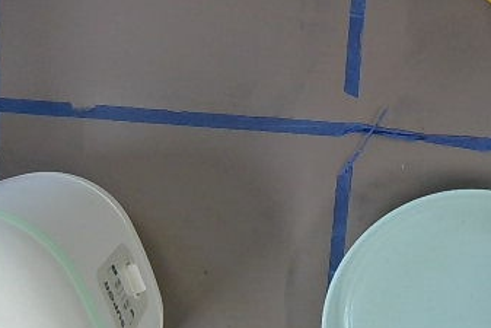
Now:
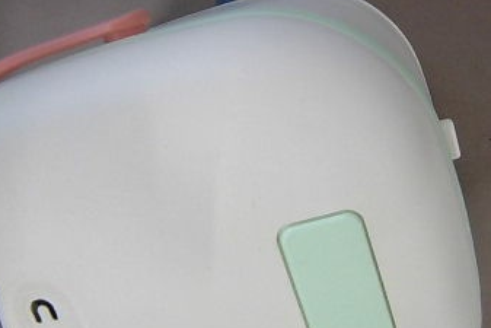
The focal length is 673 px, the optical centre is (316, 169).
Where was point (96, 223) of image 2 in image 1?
out of view
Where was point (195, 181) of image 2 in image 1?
out of view
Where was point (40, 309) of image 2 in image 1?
out of view
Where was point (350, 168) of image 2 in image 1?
out of view
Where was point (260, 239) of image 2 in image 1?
out of view
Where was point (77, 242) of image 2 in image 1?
out of view
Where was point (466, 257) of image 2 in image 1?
out of view
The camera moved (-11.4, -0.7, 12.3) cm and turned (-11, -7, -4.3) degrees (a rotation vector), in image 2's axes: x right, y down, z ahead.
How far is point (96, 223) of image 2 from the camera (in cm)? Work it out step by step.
In image 1: out of view, so can't triangulate
Depth ≈ 19.4 cm
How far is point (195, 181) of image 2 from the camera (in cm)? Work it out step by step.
In image 1: out of view, so can't triangulate
Depth ≈ 18.7 cm
